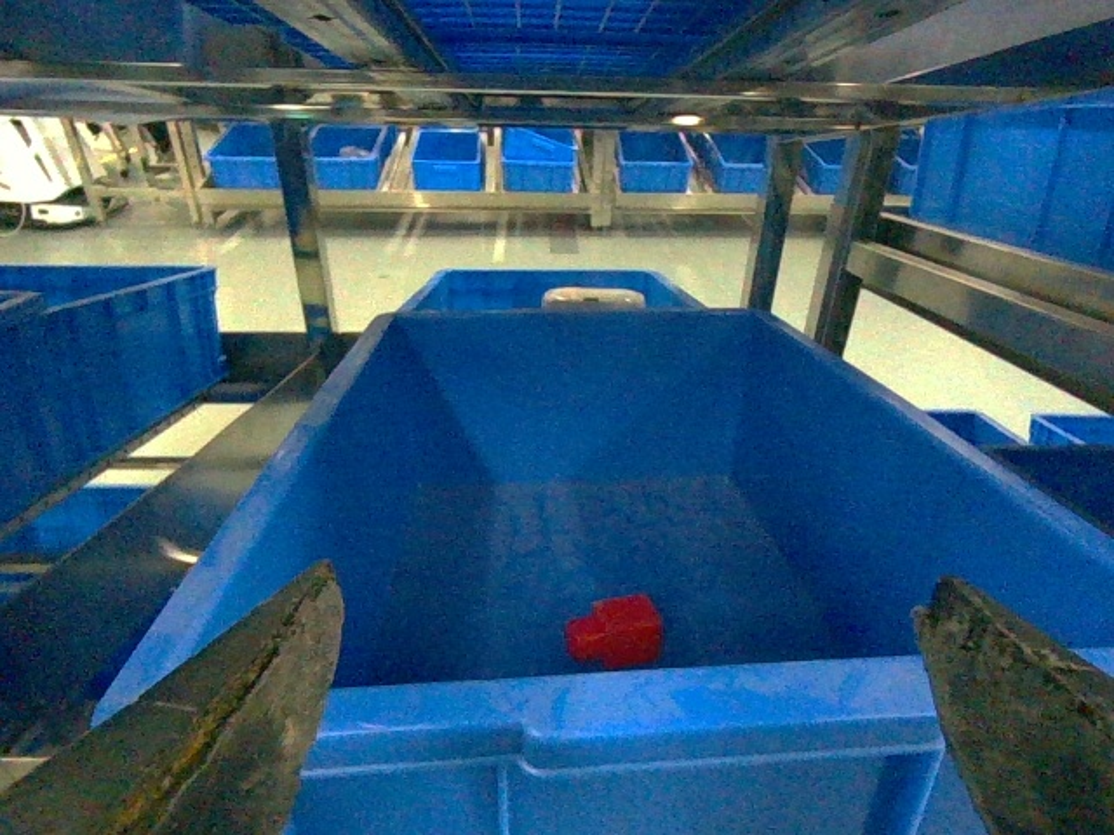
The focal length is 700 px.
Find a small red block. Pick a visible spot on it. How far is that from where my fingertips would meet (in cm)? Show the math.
Where the fingertips would meet: at (628, 589), depth ≈ 10.1 cm
Small red block: at (617, 635), depth ≈ 43.1 cm
Ahead = object depth − fingertip depth = 43.1 − 10.1 = 33.0 cm
Right of the fingertips ≈ 2.2 cm
Down from the fingertips ≈ 10.4 cm
Distance = √(ahead² + right² + down²) = √(33.0² + 2.2² + 10.4²) = 34.7 cm
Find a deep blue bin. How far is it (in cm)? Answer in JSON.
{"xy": [493, 470], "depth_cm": 67.1}
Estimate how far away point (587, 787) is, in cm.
20.1
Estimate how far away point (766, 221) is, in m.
0.993
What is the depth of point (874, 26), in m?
0.316
